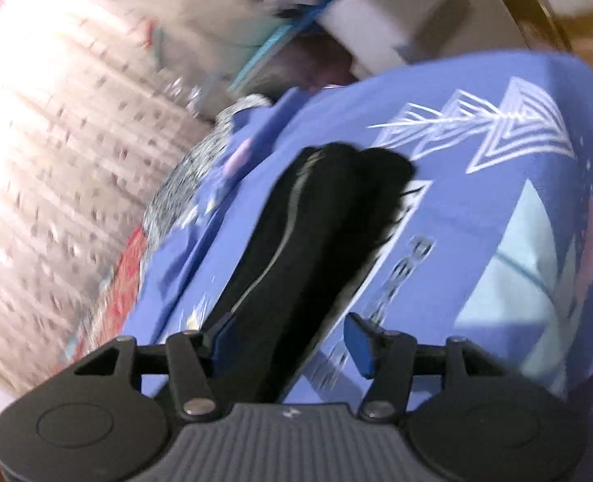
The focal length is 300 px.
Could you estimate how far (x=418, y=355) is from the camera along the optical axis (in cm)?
8.2

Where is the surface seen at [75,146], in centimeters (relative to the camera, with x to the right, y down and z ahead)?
(-101.7, -44.8, 108.4)

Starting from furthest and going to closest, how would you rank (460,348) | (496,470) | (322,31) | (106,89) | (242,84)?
(106,89), (242,84), (322,31), (460,348), (496,470)

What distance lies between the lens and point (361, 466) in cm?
3.9

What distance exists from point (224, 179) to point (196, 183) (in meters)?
0.12

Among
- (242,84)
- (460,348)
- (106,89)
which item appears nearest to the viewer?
(460,348)

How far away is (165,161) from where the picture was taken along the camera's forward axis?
1.27 metres

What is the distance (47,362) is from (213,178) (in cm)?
153.2

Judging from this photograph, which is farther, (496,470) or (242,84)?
(242,84)

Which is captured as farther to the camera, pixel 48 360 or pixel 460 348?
pixel 48 360

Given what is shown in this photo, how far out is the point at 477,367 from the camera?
7.0 cm

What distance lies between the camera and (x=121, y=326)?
23.95 inches

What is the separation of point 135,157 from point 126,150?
0.05m

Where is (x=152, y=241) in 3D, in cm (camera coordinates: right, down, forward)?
(-37.6, -0.2, 73.1)

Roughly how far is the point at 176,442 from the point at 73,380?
0.03 meters

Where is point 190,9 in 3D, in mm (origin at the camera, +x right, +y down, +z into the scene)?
(-241, -541, 524)

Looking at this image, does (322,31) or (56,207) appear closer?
(322,31)

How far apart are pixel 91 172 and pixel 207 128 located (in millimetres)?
592

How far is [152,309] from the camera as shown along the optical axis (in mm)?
552

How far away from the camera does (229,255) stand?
0.37m

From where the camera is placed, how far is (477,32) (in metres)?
0.32

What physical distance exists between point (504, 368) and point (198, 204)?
2.052 feet

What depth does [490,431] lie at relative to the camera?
0.04 metres
